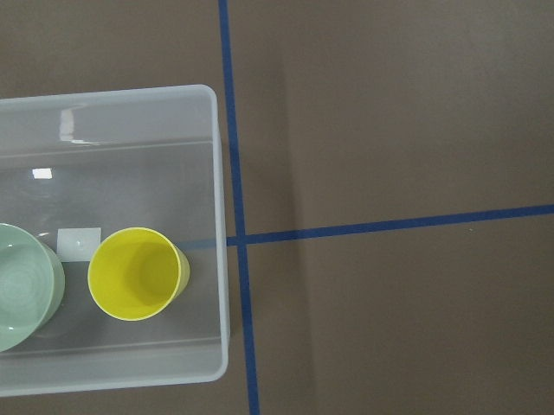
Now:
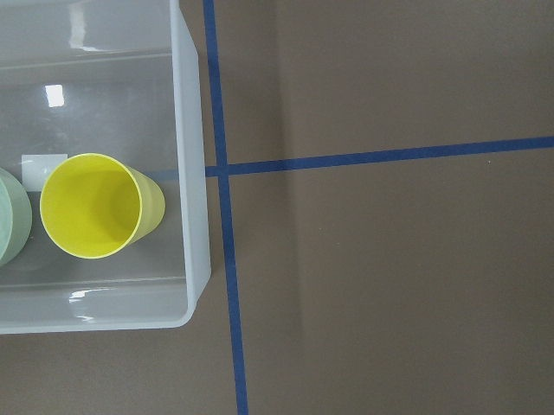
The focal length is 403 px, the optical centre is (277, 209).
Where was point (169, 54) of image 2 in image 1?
[195, 142]
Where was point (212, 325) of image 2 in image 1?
[231, 386]
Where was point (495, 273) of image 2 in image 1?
[485, 328]
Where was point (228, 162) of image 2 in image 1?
[246, 232]
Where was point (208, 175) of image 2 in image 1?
[228, 245]
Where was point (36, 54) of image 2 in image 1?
[78, 141]
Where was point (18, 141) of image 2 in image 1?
[56, 216]
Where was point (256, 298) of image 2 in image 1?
[273, 358]
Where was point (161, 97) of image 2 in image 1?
[187, 177]
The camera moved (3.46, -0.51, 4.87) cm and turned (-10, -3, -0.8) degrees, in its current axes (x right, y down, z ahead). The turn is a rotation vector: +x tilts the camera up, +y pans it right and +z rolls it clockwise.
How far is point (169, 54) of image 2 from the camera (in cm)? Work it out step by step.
In image 1: (195, 142)
Lens distortion: small
Without the rotation = (195, 142) rotated by (10, 3, 0.8) degrees = (215, 67)
Parallax in x = 215 - 169 = 46 px
Pixels from centre = 215 - 277 = -62 px
Depth = (focal length * move right - pixels from centre * move ahead) / parallax = (403 * 3.46 - (-62) * 4.87) / 46 = (1394.38 - (-301.94)) / 46 = 1696.32 / 46 = 36.9 cm
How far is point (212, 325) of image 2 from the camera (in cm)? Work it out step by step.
In image 1: (231, 386)
Lens distortion: small
Without the rotation = (231, 386) rotated by (10, 3, 0.8) degrees = (252, 306)
Parallax in x = 252 - 212 = 40 px
Pixels from centre = 252 - 277 = -25 px
Depth = (focal length * move right - pixels from centre * move ahead) / parallax = (403 * 3.46 - (-25) * 4.87) / 40 = (1394.38 - (-121.75)) / 40 = 1516.13 / 40 = 37.9 cm
